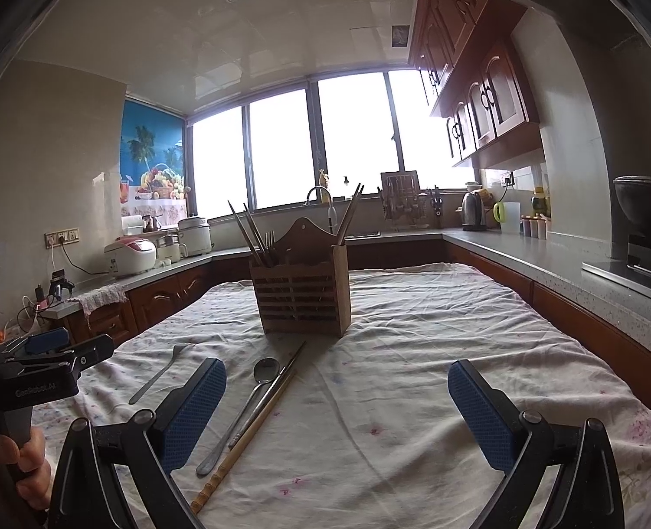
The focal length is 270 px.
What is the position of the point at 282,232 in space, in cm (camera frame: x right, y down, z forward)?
(-34.8, -25.7, 212.5)

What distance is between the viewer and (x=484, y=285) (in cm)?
51.7

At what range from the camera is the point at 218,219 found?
91.79 inches

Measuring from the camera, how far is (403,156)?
6.582ft

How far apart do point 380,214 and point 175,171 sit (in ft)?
6.407

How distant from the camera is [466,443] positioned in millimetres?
147

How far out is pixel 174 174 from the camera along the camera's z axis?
217.0 cm

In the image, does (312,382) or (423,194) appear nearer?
(312,382)

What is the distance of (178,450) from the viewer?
0.200ft

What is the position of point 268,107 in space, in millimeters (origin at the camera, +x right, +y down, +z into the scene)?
(-544, -1493, 2178)

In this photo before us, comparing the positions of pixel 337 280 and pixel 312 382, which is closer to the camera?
pixel 312 382

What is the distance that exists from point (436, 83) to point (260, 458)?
1.947 m

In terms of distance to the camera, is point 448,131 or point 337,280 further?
point 448,131

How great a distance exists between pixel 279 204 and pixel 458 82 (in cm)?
172.6

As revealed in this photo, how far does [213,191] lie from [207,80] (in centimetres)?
110.9

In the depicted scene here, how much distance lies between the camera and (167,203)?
2.082 meters

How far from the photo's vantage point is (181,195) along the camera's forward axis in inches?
89.85
